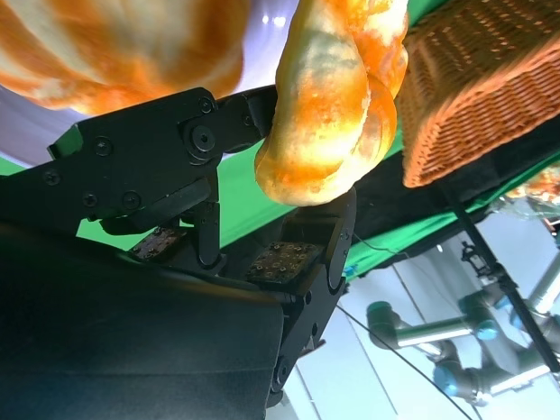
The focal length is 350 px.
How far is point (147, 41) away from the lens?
129 mm

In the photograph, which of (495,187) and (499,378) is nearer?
(495,187)

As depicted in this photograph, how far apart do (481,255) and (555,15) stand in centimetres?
63.9

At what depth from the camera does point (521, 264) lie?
1.476 meters

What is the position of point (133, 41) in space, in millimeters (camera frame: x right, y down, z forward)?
(-52, -61, 126)

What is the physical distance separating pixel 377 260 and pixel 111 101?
92.3cm

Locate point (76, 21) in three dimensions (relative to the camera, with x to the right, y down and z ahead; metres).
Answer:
(-0.065, -0.061, 0.113)

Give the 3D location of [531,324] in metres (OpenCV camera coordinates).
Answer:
(0.523, 0.239, 0.705)

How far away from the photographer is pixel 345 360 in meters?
1.619

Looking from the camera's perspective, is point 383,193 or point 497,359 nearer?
point 383,193

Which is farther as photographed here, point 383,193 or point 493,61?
point 383,193

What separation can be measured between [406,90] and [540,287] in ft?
4.373

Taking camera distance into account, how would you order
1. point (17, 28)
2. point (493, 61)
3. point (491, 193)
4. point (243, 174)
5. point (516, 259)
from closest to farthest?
1. point (17, 28)
2. point (493, 61)
3. point (243, 174)
4. point (491, 193)
5. point (516, 259)

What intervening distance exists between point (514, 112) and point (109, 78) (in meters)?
0.392

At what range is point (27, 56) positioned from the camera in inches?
4.61

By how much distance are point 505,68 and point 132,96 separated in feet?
0.701

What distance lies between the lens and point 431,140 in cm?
25.8

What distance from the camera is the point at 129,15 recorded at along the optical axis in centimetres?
11.8

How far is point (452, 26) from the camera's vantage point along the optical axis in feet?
0.805

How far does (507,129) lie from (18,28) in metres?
0.414

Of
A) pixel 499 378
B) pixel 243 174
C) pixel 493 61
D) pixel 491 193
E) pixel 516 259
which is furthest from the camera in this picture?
pixel 516 259

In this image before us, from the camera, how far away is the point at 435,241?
115.5 cm

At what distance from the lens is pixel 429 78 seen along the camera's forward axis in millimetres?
246
